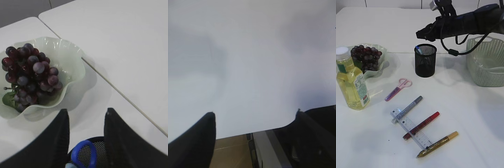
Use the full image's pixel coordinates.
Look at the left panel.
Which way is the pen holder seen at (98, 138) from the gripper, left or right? Right
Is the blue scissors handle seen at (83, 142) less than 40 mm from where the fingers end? No
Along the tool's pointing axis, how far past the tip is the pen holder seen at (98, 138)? 36 mm
